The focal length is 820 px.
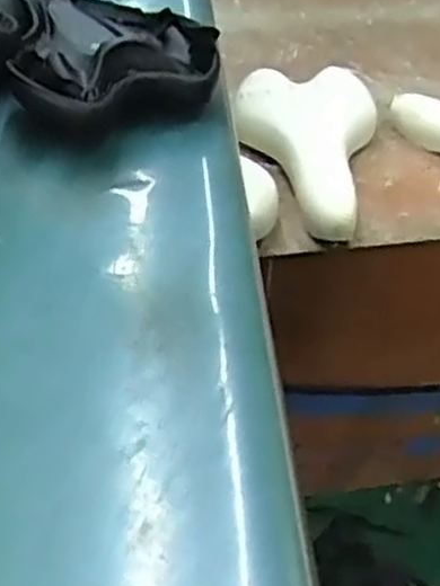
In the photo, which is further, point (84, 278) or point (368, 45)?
point (368, 45)

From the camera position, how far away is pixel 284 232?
2.534ft

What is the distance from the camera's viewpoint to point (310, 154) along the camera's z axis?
0.832 m

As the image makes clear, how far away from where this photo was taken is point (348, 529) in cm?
120.4

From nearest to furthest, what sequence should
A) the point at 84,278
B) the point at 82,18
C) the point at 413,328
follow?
the point at 84,278, the point at 82,18, the point at 413,328

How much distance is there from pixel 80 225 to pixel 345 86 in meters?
0.491

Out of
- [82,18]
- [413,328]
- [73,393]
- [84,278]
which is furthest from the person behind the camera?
[413,328]

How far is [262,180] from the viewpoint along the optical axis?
79.3 cm

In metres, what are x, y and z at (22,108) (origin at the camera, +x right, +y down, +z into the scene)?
(-0.144, -0.134, 0.599)

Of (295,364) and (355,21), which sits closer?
(295,364)

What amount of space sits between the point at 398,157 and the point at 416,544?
603 mm

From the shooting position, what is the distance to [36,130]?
593mm

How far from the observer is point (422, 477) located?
1238 millimetres

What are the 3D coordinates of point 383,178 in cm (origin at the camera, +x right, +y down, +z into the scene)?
(17.1, -12.0, 84.8)

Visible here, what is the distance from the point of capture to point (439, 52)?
113.5 cm

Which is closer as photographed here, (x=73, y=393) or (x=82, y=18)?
(x=73, y=393)

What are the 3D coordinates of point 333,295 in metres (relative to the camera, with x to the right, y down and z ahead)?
(0.125, 0.003, 0.902)

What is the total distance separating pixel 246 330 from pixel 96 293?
0.280 ft

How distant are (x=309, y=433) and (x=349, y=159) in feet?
1.412

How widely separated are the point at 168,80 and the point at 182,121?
0.031 metres

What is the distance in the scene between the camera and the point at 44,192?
0.546 meters

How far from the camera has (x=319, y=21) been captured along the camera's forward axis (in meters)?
1.180

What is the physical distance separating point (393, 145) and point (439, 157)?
0.054 metres
